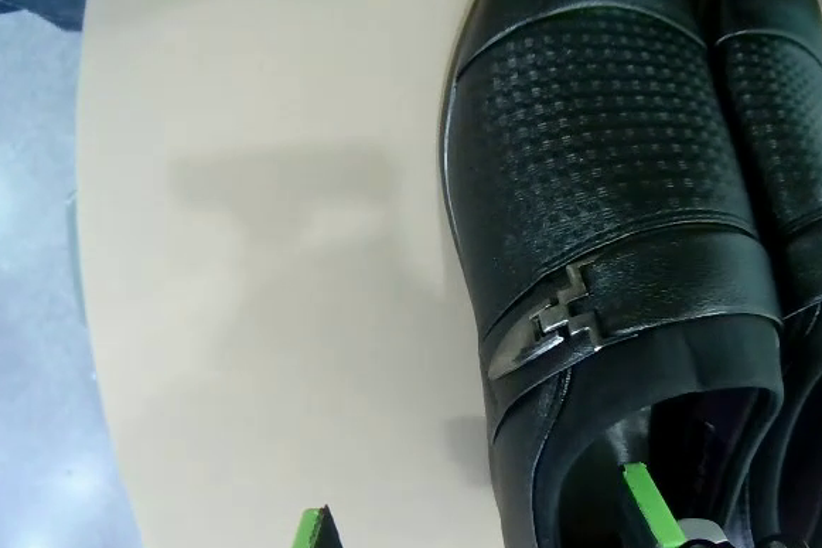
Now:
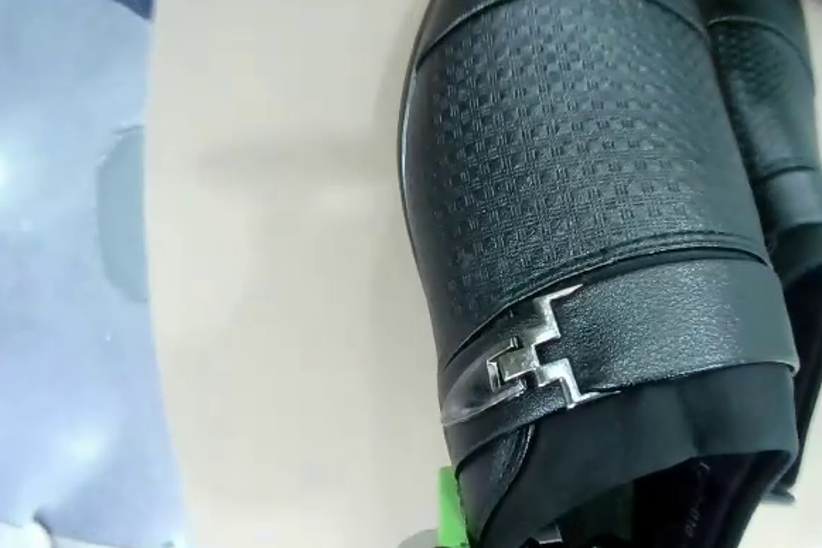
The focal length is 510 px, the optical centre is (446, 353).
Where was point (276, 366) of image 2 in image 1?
[243, 459]
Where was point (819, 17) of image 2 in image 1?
out of view
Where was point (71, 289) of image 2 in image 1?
[52, 328]
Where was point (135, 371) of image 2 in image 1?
hidden
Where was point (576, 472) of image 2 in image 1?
on the gripper
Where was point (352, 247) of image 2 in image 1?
[318, 326]
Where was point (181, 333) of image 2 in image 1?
[135, 427]
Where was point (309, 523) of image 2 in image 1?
out of view
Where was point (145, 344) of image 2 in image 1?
hidden
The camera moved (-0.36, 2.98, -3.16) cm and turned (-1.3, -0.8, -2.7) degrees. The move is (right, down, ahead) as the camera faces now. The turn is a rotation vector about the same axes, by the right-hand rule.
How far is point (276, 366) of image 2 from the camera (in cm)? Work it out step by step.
Match in image 1: (243, 459)
Lens distortion: too large to triangulate
Depth by eye ~ 23.4 cm
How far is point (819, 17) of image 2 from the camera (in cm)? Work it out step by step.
Match in image 1: out of view, so can't triangulate
Depth by eye ~ 19.4 cm
